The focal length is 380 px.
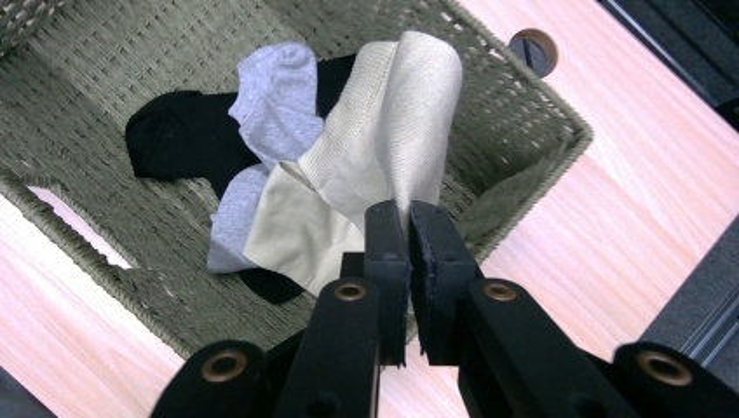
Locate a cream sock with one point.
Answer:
(384, 141)

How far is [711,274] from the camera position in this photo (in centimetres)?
104.6

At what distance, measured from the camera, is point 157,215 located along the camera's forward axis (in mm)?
318

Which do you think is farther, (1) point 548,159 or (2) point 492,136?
(2) point 492,136

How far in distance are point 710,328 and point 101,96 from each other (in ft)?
4.720

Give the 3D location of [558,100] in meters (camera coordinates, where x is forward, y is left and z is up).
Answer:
(0.228, -0.115, 0.066)

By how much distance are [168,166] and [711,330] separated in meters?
1.382

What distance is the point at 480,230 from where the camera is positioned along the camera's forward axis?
0.252 meters

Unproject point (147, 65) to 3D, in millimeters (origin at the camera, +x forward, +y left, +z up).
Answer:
(324, 191, 124)

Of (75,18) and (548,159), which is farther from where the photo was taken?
(75,18)

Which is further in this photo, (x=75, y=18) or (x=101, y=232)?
(x=75, y=18)

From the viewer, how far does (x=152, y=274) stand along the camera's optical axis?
0.822 feet

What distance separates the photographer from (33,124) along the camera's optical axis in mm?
314

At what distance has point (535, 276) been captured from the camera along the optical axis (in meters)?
0.340

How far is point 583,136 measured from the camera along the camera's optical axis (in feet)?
0.746

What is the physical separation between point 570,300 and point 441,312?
12.48 inches

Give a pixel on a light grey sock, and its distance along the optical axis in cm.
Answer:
(272, 91), 30.9 cm

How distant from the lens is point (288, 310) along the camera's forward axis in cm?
32.0

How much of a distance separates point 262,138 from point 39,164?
15.1 cm
